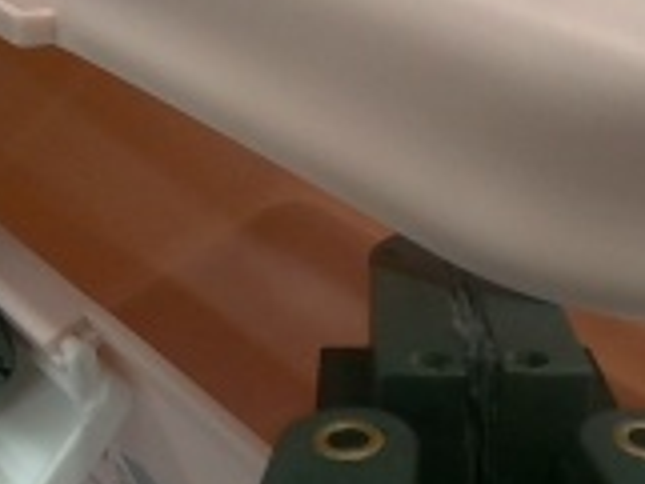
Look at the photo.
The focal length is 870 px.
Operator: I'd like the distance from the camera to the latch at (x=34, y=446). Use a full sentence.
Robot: The camera's distance to the latch at (x=34, y=446) comes out to 0.155 metres.
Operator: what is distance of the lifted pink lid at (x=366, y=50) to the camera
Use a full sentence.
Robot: The lifted pink lid at (x=366, y=50) lies at roughly 0.082 metres from the camera.
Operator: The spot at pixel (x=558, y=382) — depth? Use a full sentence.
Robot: The spot at pixel (x=558, y=382) is at a depth of 0.077 metres.
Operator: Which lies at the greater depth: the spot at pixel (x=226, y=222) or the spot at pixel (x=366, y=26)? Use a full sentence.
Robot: Seen from the camera, of the spot at pixel (x=226, y=222) and the spot at pixel (x=366, y=26) the further one is the spot at pixel (x=226, y=222).
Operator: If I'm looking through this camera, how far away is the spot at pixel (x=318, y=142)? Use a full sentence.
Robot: The spot at pixel (x=318, y=142) appears at a camera distance of 0.089 metres.
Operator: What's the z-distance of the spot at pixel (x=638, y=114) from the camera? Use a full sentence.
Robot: In camera coordinates, the spot at pixel (x=638, y=114) has a depth of 0.067 metres.
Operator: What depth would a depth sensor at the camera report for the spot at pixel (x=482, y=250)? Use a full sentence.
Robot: From where the picture was taken, the spot at pixel (x=482, y=250) is about 0.079 metres away.
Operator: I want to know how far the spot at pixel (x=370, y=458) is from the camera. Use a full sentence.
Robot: The camera is separated from the spot at pixel (x=370, y=458) by 0.068 metres.
